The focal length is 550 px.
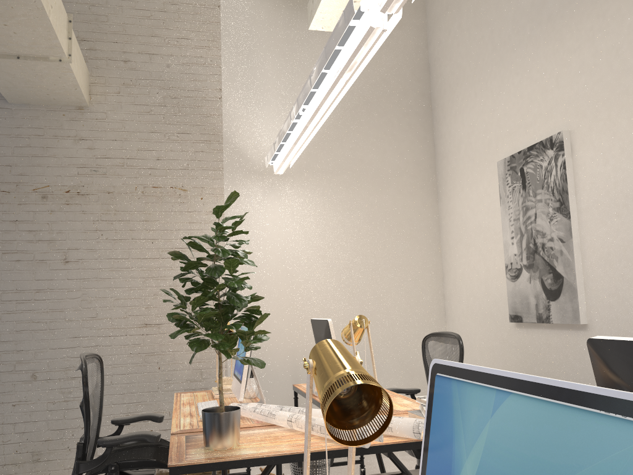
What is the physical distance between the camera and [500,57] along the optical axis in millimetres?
4103

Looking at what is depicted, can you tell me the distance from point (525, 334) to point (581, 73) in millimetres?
1750

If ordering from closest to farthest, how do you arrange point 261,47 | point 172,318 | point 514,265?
point 172,318 → point 514,265 → point 261,47

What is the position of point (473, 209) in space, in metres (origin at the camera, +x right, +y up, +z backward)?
(1.29, 0.30, -4.51)

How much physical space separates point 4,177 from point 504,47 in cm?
393

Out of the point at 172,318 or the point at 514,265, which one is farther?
the point at 514,265

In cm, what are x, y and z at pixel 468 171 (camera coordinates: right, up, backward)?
(127, 62, -457)

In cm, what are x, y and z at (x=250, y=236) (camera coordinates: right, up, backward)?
(-57, 8, -466)

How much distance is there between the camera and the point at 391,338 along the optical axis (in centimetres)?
485

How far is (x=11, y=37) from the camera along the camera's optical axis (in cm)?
332

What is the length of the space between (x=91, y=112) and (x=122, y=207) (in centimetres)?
82

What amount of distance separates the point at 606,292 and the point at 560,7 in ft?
5.90

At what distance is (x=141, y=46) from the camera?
15.2ft

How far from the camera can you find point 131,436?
2733mm

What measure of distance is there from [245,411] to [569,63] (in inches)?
111

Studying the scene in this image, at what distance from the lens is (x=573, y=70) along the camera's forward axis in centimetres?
334

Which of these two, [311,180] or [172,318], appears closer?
[172,318]

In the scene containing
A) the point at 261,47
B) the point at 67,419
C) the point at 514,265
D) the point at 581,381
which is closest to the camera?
the point at 581,381

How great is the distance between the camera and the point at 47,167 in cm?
434

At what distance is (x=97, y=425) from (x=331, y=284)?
2.25m

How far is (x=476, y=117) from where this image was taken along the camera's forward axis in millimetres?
4436

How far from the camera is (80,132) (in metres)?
4.44

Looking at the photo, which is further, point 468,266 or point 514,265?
point 468,266
